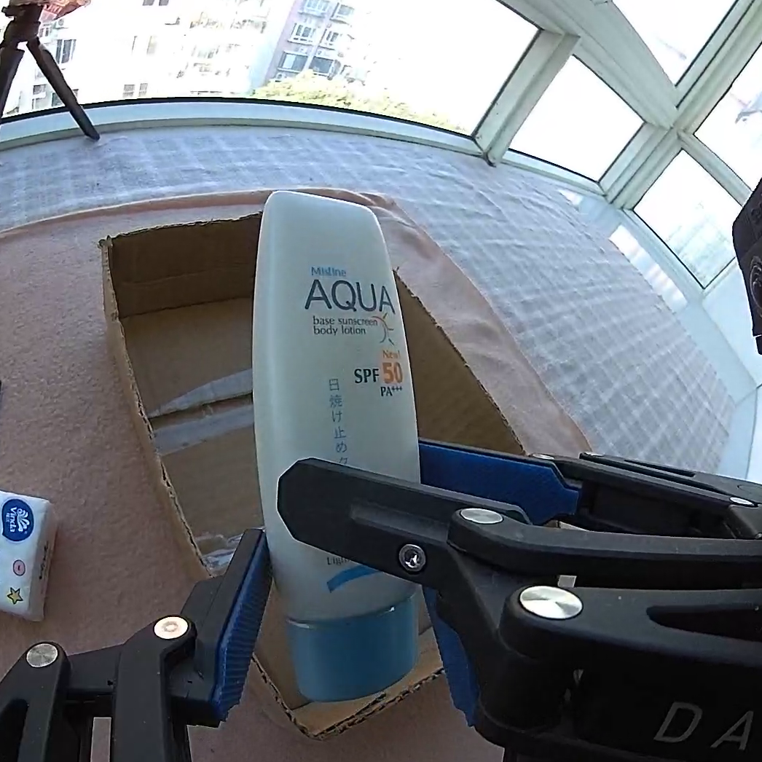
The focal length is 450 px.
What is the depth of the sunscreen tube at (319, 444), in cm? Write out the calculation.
True size ≈ 4.2 cm
Edge pixels: (257, 450), (417, 436)
Apparent size = √((417 - 257)² + (450 - 436)²) = 161 px
Depth = focal length × true size / apparent size = 450 × 4.2 / 161 = 11.7 cm
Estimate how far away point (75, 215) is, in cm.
28.8
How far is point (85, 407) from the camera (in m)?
0.220
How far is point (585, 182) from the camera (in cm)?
104.7
